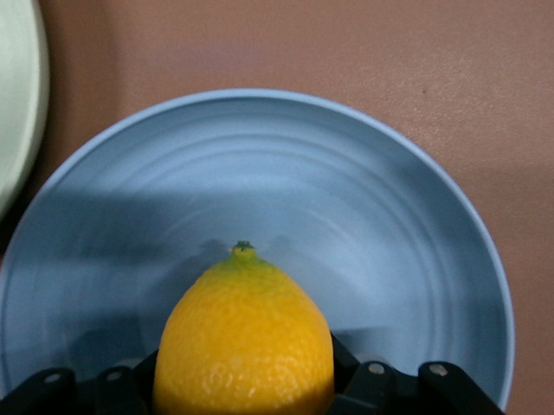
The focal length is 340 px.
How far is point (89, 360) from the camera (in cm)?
14.2
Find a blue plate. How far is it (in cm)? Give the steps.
Position in the image: (260, 173)
Edge pixels: (10, 241), (496, 252)
Apparent span = √((496 − 10)² + (252 − 241)²) = 486 px
True span ≈ 17.6 cm
Distance from the camera = focal length × true span / apparent span = 340 × 17.6 / 486 = 12.3 cm
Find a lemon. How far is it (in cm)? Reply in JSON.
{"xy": [247, 346], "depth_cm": 9.1}
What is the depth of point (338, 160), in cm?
13.0
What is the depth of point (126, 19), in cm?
13.9
